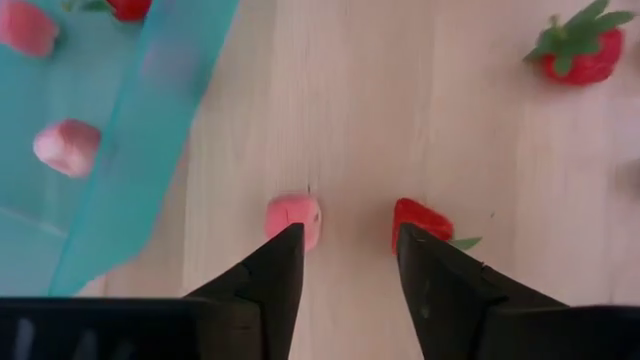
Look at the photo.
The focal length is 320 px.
1. Is the claim 'the pale pink berry at pixel <67, 141> is not on the left side of the photo' correct?
no
2. A vertical line sweeps across the photo from right to left. Which does it reach last, the red berry at pixel <412, 213> or the red strawberry at pixel <576, 53>?
the red berry
3. To drag the red berry at pixel <412, 213> away from the red strawberry at pixel <576, 53>, should I pull it rightward in the picture?
no
4. If the gripper moves left in the camera's view, relative to the pale pink berry at pixel <67, 141> is it heading toward it or away from it?
toward it
5. Turn the image a quarter turn anticlockwise: which of the red strawberry at pixel <576, 53> or the pale pink berry at pixel <67, 141> is then nearer the left-hand edge?
the red strawberry
